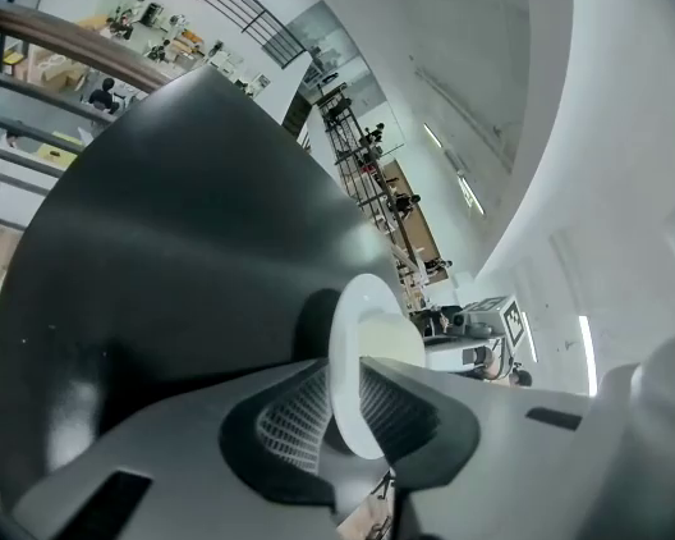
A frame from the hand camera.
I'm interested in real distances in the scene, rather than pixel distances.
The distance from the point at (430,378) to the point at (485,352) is 19.9 centimeters.
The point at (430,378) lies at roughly 7.6 centimeters from the camera.
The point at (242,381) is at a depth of 8.0 centimeters.
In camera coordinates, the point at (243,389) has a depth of 7.3 centimeters.
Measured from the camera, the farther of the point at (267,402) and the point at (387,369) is the point at (387,369).
